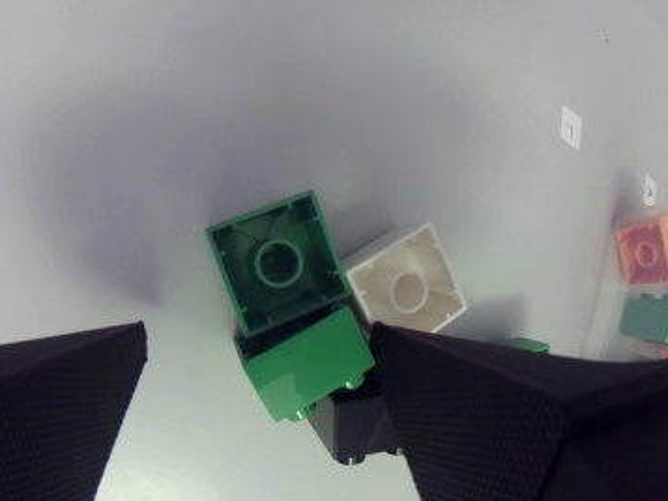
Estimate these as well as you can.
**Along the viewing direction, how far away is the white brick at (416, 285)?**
About 0.13 m.

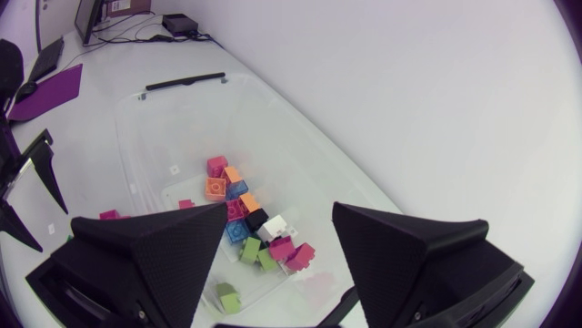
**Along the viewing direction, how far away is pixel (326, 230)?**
About 0.36 m.

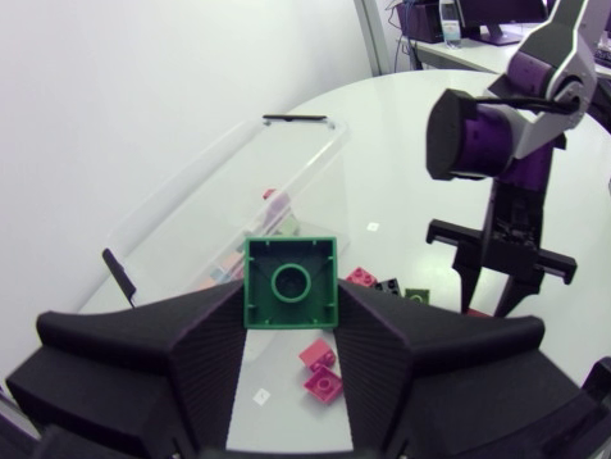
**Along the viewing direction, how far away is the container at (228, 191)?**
About 0.42 m.

